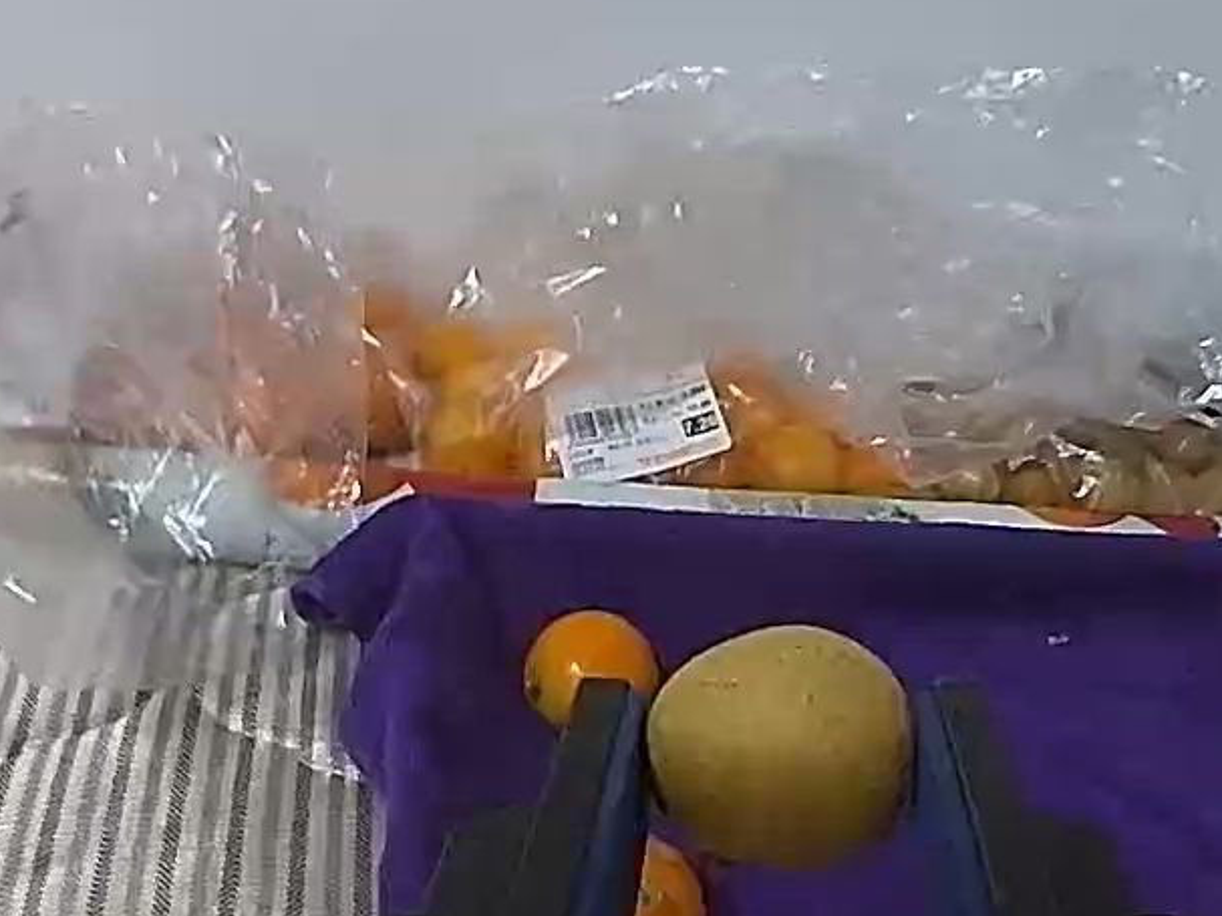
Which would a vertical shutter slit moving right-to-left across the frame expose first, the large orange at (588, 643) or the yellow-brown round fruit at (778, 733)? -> the yellow-brown round fruit
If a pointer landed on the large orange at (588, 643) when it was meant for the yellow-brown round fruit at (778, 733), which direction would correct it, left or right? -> right
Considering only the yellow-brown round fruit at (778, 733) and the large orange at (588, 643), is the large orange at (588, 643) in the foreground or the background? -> the background
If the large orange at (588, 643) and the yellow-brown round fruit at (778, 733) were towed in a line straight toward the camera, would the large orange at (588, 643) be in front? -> no
